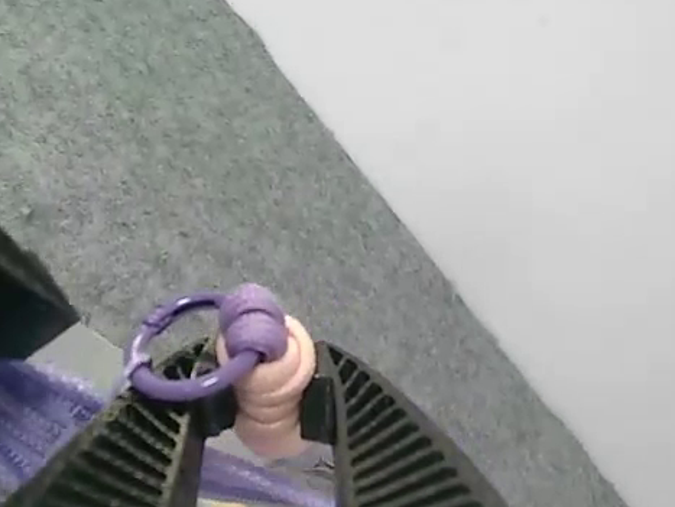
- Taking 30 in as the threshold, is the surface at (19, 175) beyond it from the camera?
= No
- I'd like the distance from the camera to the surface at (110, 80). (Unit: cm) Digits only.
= 40.7
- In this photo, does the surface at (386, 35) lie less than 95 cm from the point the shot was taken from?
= Yes
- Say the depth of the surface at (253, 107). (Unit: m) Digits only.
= 0.471
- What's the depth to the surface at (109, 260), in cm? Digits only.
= 35.0
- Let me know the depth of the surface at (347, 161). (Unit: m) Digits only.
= 0.503
